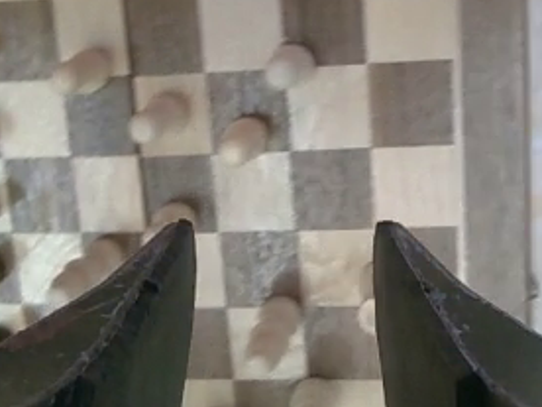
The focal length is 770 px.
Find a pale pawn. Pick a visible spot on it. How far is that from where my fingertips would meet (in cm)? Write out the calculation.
Where the fingertips would meet: pixel (284, 239), depth ≈ 14.9 cm
Pale pawn: pixel (293, 63), depth ≈ 27.0 cm
Ahead = object depth − fingertip depth = 27.0 − 14.9 = 12.1 cm
Right of the fingertips ≈ 0.0 cm
Down from the fingertips ≈ -4.5 cm
Distance = √(ahead² + right² + down²) = √(12.1² + 0.0² + (-4.5)²) = 12.9 cm
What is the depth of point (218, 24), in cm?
28.1
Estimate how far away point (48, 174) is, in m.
0.303
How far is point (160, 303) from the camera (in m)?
0.104
